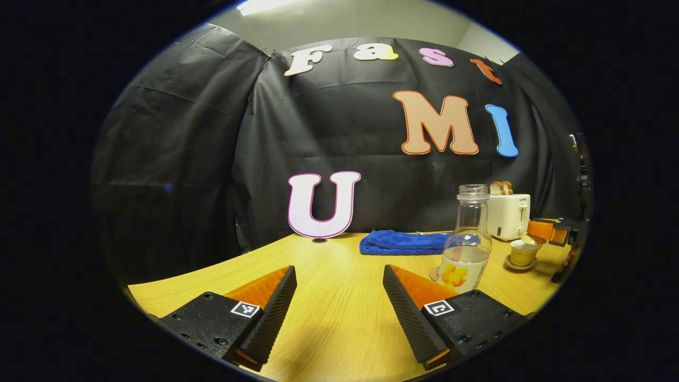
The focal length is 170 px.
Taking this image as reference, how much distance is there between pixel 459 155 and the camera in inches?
24.28

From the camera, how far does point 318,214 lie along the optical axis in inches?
31.32

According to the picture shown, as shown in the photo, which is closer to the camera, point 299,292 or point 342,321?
point 342,321

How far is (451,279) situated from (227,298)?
21.9cm

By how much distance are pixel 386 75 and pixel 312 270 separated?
1005 mm

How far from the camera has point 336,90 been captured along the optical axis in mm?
737

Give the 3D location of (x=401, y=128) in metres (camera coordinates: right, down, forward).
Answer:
(0.278, -0.340, 0.675)

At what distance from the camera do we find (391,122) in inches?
26.89

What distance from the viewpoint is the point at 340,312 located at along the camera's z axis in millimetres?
190

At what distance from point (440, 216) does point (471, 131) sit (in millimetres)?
498

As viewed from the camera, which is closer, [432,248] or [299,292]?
[299,292]

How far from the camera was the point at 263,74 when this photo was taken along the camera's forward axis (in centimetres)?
84.2

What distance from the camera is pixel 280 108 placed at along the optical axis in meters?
0.815

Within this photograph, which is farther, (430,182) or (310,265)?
(430,182)

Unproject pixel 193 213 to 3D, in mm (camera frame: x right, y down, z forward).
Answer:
(-739, 108, 624)

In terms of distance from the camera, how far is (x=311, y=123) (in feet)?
2.594

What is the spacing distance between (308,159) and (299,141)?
123 mm
